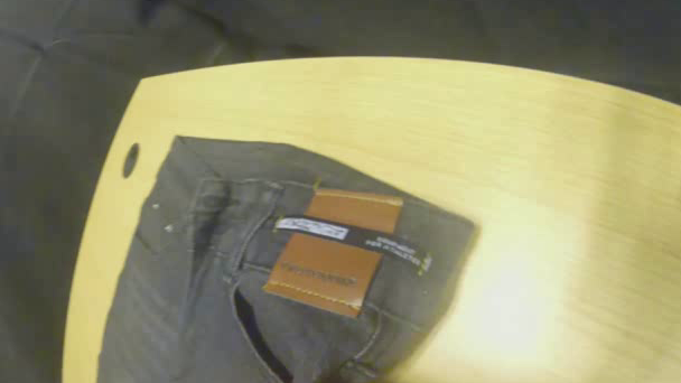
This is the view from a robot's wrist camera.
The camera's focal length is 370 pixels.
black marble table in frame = No
